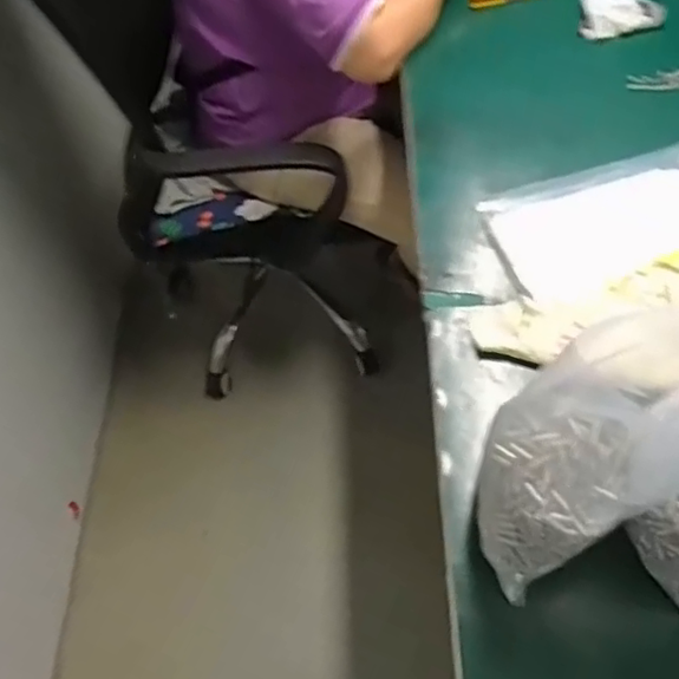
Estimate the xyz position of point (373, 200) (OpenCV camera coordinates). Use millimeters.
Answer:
(53, -212, 1110)

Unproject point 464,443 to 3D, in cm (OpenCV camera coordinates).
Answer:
(11.5, 9.6, 64.9)

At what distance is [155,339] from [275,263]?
1.049 ft

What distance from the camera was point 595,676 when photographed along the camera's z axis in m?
0.487

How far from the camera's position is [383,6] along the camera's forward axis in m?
0.912

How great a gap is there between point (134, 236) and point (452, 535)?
895mm

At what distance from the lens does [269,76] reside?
115.2 cm

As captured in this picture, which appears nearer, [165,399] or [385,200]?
[385,200]

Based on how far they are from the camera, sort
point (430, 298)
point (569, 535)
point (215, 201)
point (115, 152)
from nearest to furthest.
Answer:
1. point (569, 535)
2. point (430, 298)
3. point (215, 201)
4. point (115, 152)

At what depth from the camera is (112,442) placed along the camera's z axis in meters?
1.585

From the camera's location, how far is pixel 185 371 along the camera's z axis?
1606mm

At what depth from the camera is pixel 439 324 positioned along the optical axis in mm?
697

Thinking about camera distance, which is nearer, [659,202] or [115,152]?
[659,202]

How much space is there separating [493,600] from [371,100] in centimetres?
86.9

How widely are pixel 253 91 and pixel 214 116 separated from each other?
0.251ft

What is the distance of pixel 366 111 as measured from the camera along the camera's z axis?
3.891 feet

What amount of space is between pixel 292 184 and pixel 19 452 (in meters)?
0.627

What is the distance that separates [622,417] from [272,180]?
2.893 feet

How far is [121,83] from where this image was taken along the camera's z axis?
1132 millimetres

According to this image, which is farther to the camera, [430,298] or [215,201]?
[215,201]

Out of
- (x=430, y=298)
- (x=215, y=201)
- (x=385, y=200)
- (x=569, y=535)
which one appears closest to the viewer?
(x=569, y=535)

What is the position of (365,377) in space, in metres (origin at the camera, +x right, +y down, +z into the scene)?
(0.059, 0.088, 1.618)

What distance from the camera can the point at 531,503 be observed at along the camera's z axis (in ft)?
1.621
